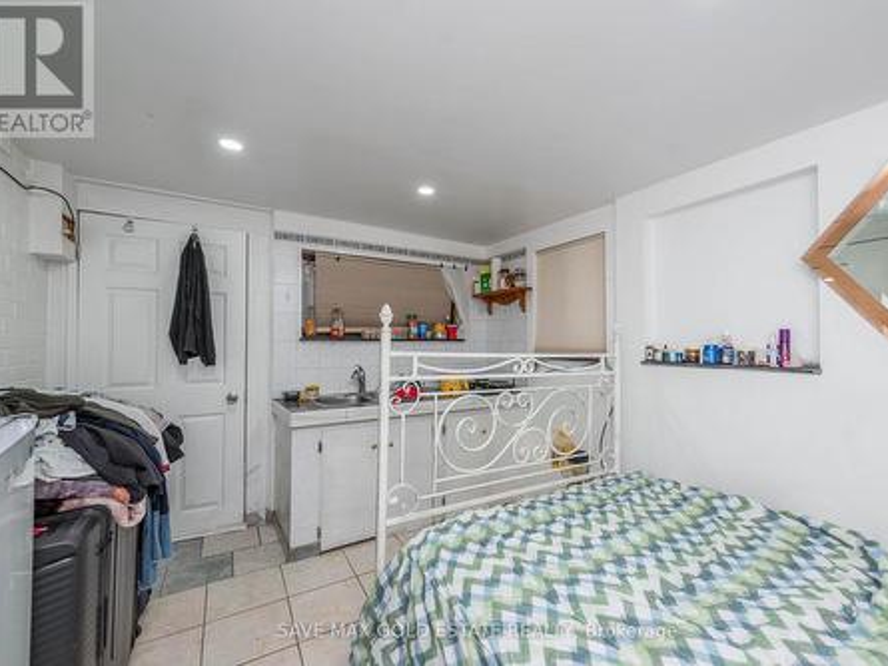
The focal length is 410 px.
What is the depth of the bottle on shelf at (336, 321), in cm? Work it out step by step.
Edges: (337, 306), (337, 339)
True size ~ 24.8 cm
Size in the image = 339 - 306 = 33 px
Distance = focal length * true size / size in the image = 410 * 24.8 / 33 = 308.1 cm
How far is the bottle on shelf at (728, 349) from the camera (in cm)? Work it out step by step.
Edges: (728, 334), (728, 365)
True size ~ 15.3 cm
Size in the image = 365 - 334 = 31 px
Distance = focal length * true size / size in the image = 410 * 15.3 / 31 = 202.4 cm
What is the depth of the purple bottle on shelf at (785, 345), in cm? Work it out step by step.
Edges: (784, 327), (784, 368)
True size ~ 18.0 cm
Size in the image = 368 - 327 = 41 px
Distance = focal length * true size / size in the image = 410 * 18.0 / 41 = 180.0 cm
